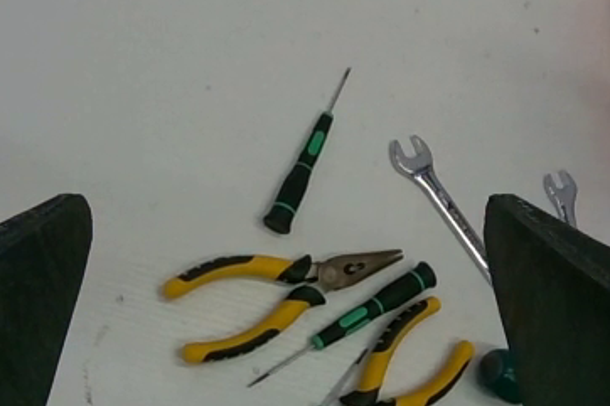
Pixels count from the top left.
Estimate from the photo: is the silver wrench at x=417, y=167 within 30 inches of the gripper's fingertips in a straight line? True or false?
true

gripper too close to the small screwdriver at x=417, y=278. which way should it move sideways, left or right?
left

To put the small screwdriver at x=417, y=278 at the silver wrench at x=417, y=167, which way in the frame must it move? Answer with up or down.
up

